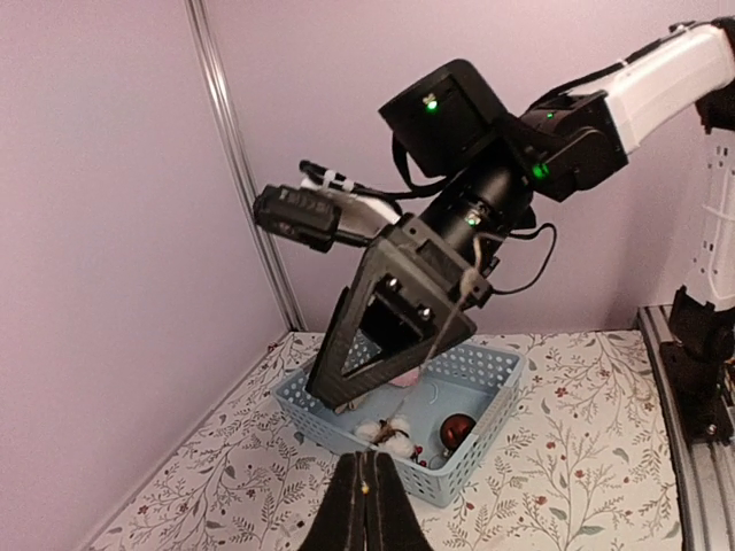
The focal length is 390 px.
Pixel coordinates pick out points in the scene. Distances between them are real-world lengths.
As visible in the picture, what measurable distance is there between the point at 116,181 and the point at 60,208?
0.109 meters

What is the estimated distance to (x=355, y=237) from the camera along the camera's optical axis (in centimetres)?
23.8

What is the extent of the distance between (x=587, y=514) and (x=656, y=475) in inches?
3.82

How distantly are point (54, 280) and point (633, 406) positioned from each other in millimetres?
803

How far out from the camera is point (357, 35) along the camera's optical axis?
57.6cm

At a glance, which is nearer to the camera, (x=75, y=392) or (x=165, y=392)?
(x=75, y=392)

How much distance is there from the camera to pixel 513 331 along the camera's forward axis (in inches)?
27.64

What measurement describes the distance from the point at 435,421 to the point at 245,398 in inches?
13.80

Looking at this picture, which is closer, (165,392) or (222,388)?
(165,392)

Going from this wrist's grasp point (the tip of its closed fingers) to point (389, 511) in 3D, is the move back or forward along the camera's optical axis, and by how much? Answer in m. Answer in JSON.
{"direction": "back", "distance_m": 0.028}

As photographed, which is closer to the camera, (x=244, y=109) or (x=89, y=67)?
(x=89, y=67)

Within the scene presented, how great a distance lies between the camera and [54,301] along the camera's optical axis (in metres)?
0.427

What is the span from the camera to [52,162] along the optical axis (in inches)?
16.67

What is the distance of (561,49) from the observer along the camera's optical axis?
18.46 inches

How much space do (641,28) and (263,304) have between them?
0.877 meters

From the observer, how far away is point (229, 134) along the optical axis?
0.739 meters

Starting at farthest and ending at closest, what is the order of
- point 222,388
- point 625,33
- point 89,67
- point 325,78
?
1. point 222,388
2. point 325,78
3. point 89,67
4. point 625,33

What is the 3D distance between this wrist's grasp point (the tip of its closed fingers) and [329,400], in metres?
0.087

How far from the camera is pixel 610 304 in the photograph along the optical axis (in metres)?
0.606

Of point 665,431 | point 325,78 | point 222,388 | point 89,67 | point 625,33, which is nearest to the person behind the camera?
point 665,431

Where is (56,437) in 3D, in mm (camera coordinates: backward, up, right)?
(-398, -235, -431)

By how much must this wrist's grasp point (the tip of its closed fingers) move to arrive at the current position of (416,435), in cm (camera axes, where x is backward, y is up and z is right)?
(-39.6, -16.9, 6.9)

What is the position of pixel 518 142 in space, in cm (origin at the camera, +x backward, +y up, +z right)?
(-23.5, 8.4, 10.2)

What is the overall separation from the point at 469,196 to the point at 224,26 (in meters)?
0.699

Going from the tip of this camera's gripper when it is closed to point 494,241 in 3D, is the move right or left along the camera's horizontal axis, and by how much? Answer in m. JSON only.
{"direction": "right", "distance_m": 0.082}

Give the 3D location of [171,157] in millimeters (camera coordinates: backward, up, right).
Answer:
(-626, 202, -345)

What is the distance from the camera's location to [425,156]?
0.804ft
